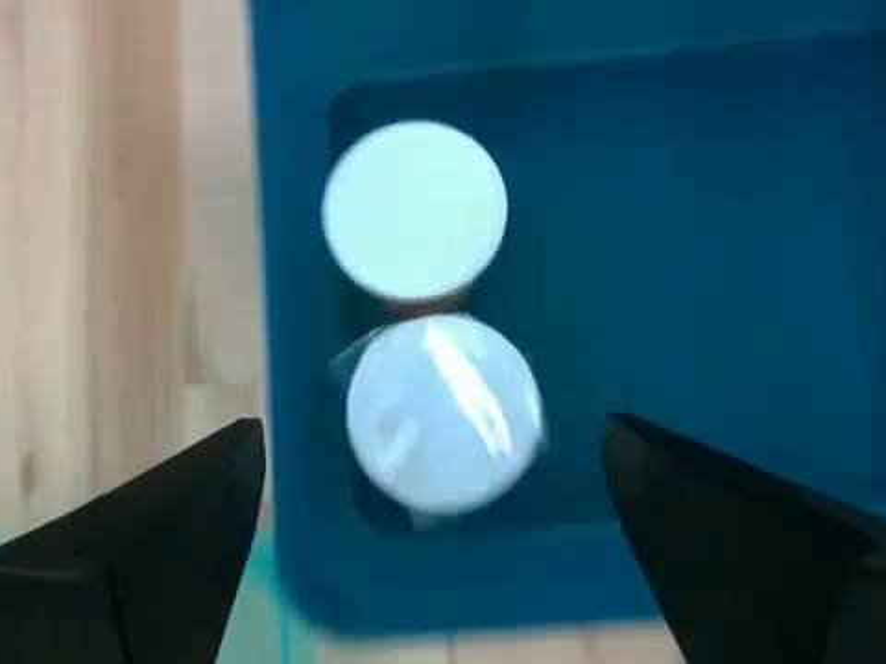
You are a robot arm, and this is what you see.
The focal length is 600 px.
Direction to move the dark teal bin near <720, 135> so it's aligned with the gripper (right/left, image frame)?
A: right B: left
B: left
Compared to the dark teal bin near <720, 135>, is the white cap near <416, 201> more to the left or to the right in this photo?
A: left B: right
A: left
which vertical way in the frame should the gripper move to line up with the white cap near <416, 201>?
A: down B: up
B: up
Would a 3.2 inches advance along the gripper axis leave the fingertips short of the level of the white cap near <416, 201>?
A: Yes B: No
B: No
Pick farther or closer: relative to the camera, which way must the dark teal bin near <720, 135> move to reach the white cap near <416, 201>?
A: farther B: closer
B: closer
